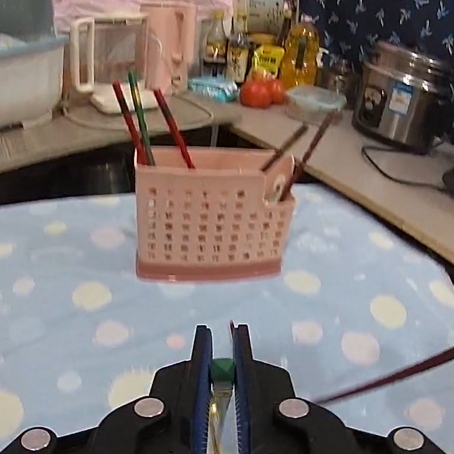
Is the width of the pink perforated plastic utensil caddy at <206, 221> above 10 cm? yep
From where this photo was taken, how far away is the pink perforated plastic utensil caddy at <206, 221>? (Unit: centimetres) 41
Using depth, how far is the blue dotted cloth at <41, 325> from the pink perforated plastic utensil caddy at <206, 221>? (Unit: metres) 0.22
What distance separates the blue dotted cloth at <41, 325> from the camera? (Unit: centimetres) 36
